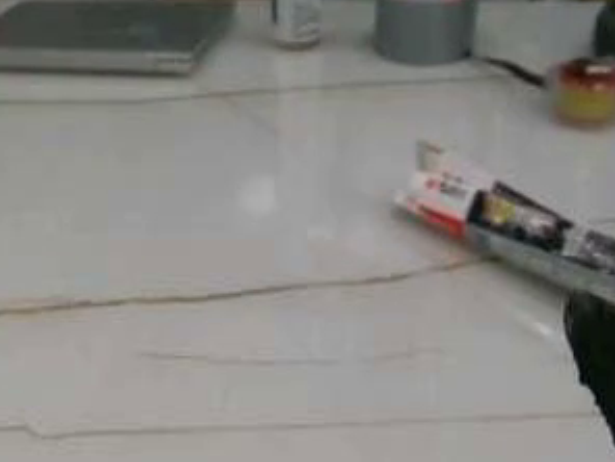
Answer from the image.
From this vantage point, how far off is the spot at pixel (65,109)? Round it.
~65 cm.
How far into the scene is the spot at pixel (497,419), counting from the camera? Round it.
~35 cm.
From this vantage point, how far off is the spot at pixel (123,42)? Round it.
~73 cm.
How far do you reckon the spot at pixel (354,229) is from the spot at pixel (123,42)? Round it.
~38 cm.
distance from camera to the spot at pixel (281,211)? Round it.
~50 cm.
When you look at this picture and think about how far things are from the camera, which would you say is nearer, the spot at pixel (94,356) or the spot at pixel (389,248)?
The spot at pixel (94,356).
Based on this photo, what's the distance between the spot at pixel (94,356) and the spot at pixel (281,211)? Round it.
~17 cm.
